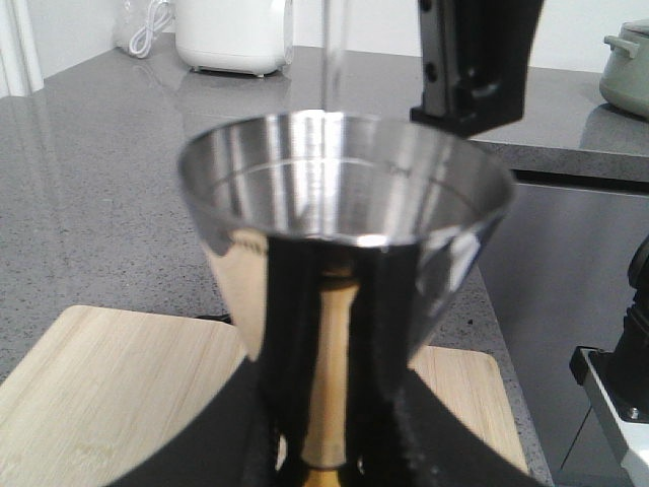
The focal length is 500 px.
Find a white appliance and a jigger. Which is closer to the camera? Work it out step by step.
White appliance: at (237, 36), depth ≈ 89.0 cm
Jigger: at (343, 223), depth ≈ 10.6 cm
Compare the depths: 10.6 < 89.0
Answer: jigger
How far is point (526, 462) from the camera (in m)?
0.264
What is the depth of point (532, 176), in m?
0.767
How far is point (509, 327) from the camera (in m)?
0.893
